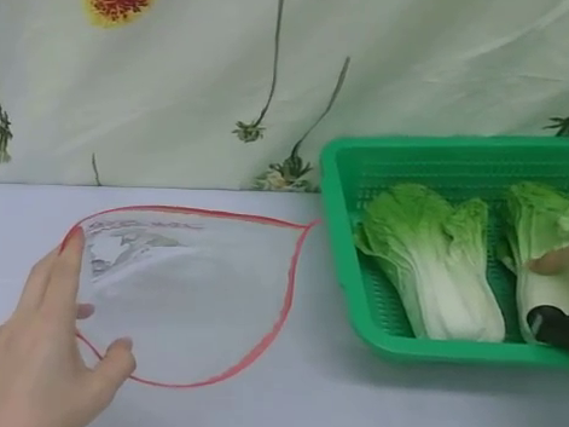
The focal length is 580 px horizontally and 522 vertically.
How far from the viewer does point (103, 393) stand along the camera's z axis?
1.057 ft

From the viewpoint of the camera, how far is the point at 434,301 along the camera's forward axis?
575mm

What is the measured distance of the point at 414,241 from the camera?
62.6 cm

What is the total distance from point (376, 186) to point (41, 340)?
45.3cm

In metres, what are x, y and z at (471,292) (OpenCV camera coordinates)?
(0.156, 0.073, 0.581)

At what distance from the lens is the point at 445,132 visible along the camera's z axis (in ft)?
2.217

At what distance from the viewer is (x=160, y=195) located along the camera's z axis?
0.748 meters

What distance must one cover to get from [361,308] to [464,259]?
0.134m

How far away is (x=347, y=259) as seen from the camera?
1.852ft

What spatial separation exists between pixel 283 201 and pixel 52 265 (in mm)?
428

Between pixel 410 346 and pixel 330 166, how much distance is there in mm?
206

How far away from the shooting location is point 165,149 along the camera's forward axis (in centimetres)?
66.2

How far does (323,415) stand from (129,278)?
0.767ft

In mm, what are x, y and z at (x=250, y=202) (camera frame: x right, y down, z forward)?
(-42, -15, 745)

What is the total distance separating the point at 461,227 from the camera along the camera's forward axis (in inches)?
24.99

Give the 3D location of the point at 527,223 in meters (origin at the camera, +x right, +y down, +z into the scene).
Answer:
(0.232, 0.007, 0.665)

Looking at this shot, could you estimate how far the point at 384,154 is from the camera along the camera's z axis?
27.12 inches
